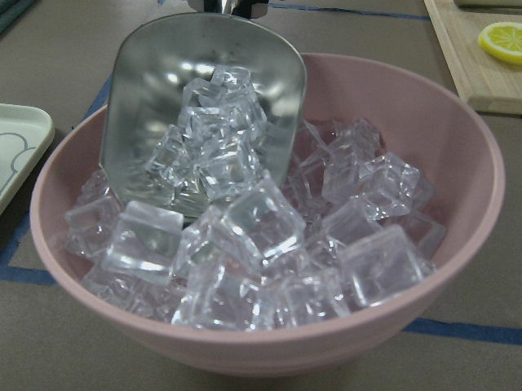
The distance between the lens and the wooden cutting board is 35.6cm.
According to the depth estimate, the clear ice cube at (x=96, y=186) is 18.7cm from the camera.
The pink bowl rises 11.6cm from the tabletop.
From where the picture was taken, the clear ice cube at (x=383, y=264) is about 14.9cm away.
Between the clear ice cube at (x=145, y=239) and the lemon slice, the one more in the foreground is the clear ice cube.
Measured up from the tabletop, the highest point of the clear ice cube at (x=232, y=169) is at 8.7cm.
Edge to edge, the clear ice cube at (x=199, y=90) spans 2.4cm.
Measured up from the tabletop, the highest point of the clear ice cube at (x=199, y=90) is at 9.2cm.
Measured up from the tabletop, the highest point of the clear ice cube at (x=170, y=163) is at 8.7cm.
